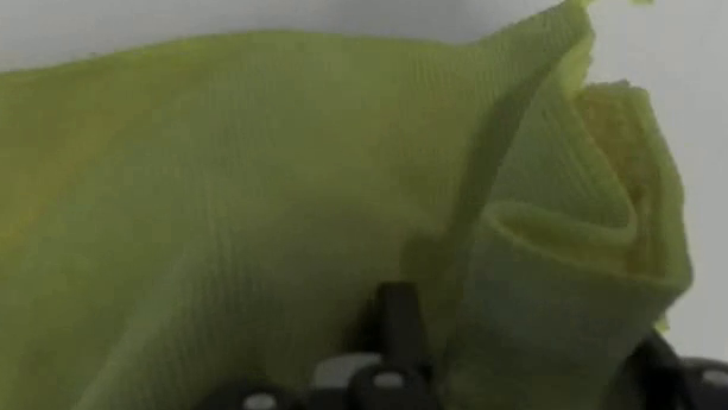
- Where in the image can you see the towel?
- [152, 201]
